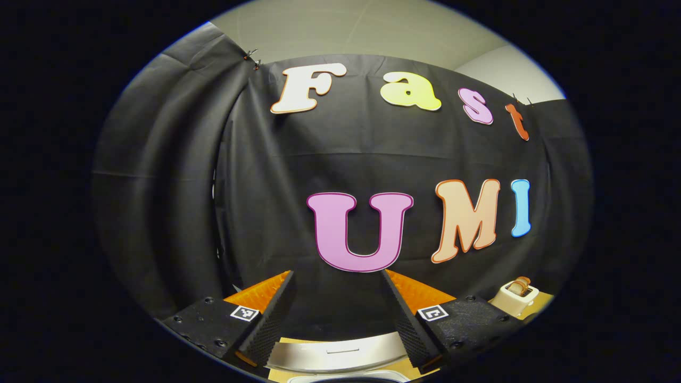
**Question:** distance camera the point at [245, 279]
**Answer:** 454 millimetres.

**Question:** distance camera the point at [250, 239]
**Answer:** 472 millimetres.

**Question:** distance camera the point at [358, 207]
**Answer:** 493 millimetres.

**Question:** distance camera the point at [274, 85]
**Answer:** 548 millimetres.

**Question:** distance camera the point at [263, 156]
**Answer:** 514 millimetres.

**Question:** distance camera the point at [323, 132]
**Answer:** 513 millimetres.

